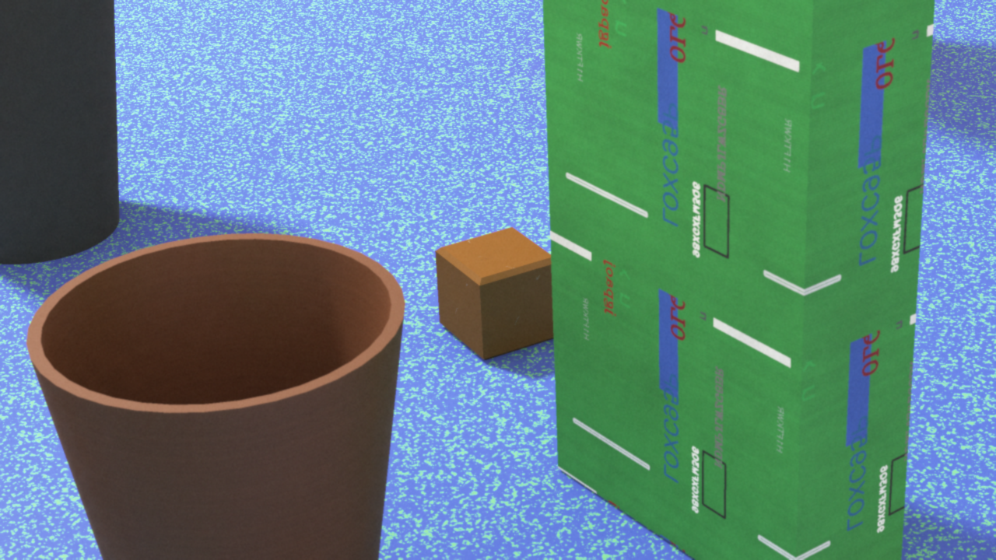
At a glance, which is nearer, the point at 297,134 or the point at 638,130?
the point at 638,130

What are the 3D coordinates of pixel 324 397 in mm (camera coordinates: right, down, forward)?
(-35, 23, 407)

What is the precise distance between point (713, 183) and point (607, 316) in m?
0.06

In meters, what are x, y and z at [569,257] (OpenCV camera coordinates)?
(0.017, -0.005, 0.482)

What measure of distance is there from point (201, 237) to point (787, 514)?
147 millimetres

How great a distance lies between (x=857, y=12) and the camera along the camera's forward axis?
15.58 inches

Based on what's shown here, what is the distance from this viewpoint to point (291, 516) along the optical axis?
1.374ft

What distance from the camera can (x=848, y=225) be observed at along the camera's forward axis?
0.42m

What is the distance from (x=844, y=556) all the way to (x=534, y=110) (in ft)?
1.00

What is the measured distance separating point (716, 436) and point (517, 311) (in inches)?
4.75

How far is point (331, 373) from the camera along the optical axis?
0.41 meters

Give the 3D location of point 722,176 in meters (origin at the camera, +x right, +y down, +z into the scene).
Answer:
(0.047, -0.022, 0.426)

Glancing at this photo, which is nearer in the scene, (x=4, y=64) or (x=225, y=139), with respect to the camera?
(x=4, y=64)

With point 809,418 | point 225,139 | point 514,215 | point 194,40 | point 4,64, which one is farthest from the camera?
point 194,40

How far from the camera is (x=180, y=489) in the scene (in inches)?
16.12

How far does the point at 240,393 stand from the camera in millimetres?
478

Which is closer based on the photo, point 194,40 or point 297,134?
point 297,134

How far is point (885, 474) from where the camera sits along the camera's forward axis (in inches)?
17.91

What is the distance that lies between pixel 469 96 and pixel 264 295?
0.29 meters

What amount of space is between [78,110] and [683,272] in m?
0.24

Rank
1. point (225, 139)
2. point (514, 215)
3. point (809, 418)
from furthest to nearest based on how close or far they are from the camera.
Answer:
point (225, 139), point (514, 215), point (809, 418)

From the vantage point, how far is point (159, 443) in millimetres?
403

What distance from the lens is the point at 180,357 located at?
47.1 centimetres
